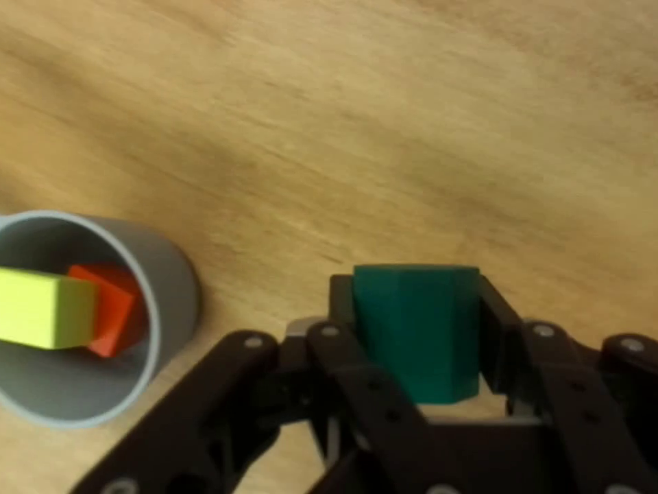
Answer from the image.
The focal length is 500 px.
the red-orange block at (111, 302) depth (from camera): 22.1 cm.
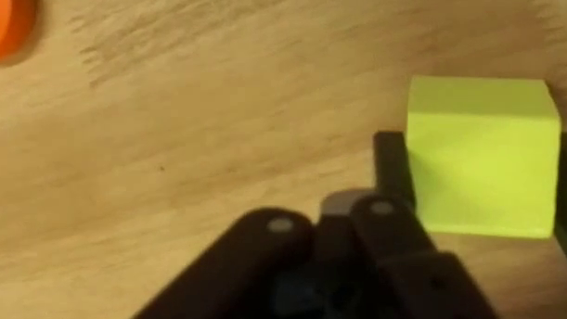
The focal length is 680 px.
the spot at pixel (274, 294) depth (from camera): 11.2 cm.
